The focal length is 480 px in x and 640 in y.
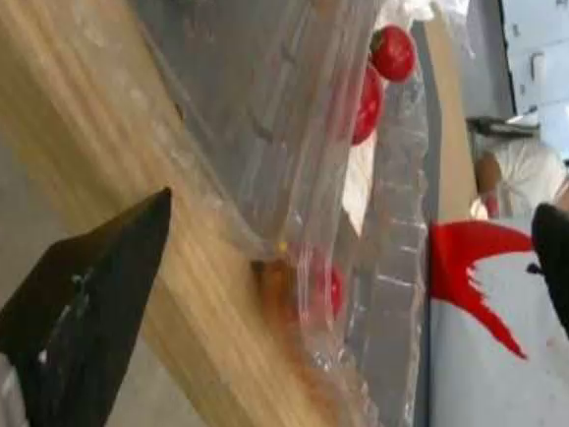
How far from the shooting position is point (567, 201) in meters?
1.97

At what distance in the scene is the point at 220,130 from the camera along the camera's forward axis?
0.469ft

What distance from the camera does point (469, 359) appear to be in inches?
12.87

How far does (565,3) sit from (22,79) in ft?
9.66

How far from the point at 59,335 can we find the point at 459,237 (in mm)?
370

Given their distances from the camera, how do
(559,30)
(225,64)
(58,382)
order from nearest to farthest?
(58,382)
(225,64)
(559,30)

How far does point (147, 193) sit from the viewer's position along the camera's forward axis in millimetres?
122

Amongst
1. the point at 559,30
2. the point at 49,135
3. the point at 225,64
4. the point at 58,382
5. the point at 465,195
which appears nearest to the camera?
the point at 58,382

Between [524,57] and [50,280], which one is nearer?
[50,280]

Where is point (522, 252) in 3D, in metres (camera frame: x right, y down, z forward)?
(0.180, 0.022, 0.349)

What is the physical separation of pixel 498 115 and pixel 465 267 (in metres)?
3.04

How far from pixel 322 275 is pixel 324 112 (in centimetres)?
4.9

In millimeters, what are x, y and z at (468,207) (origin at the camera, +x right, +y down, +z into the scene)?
(296, -8, 747)

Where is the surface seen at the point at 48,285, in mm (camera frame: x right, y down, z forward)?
(-43, 10, 89)

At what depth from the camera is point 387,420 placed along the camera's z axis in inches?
7.54

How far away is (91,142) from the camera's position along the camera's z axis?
11.1 cm

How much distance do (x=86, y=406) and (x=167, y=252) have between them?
4.0 cm

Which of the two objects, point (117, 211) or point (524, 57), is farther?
point (524, 57)

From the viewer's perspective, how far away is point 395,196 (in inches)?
9.86

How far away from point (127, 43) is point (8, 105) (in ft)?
0.09

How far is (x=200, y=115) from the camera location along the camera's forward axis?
0.447ft

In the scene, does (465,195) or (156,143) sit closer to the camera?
(156,143)

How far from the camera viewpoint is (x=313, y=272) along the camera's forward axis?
0.14 m
